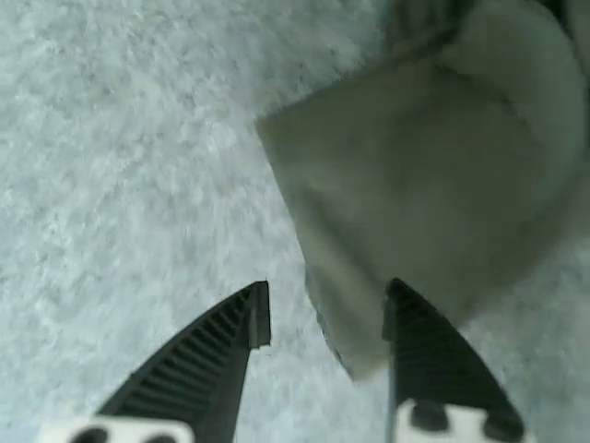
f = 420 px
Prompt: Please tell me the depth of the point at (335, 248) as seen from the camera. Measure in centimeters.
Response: 18.7cm

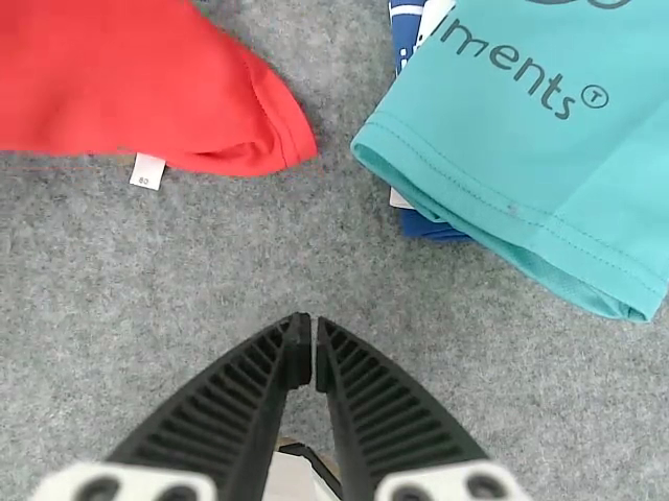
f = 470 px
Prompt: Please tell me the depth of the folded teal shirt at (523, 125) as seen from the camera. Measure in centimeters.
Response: 19.6cm

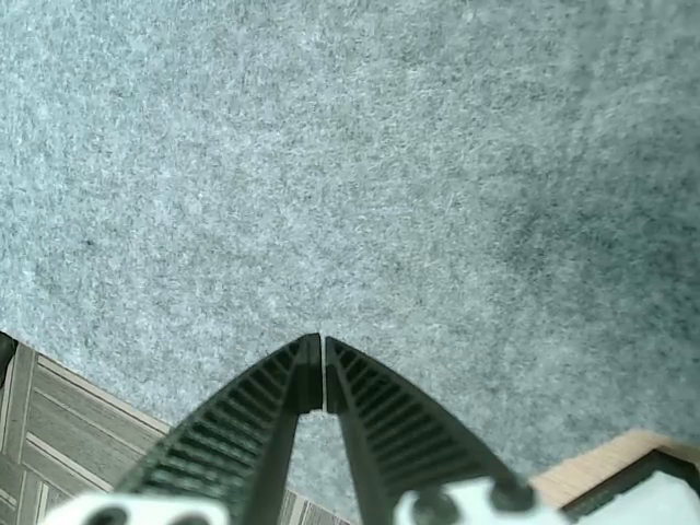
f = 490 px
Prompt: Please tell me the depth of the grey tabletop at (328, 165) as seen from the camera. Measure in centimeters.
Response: 21.4cm

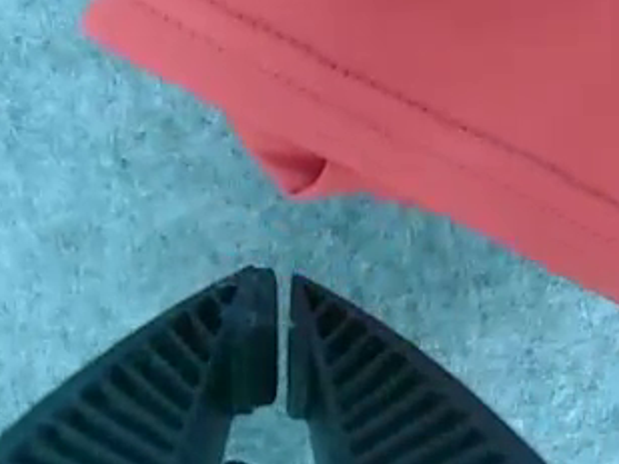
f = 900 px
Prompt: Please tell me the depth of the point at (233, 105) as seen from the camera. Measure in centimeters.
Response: 15.5cm

